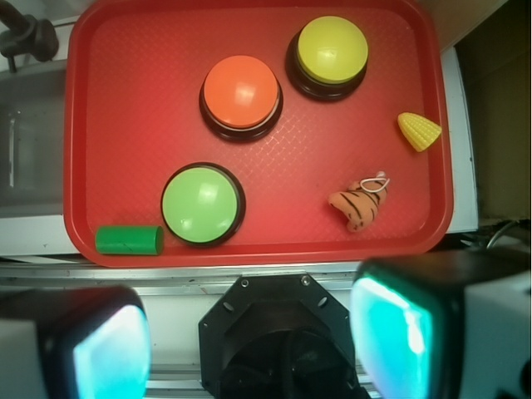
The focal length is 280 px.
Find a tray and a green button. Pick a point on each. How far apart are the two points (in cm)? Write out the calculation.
Tray: at (133, 108), depth ≈ 29.2 cm
Green button: at (202, 203), depth ≈ 25.4 cm
Difference in the image plane ≈ 13.2 cm
Depth difference = 29.2 - 25.4 = 3.8 cm
Total distance = √(difference in the image plane² + depth difference²) = √(13.2² + 3.8²) = 13.7 cm
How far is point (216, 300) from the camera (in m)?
0.280
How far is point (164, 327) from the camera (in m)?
0.280
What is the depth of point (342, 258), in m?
0.277
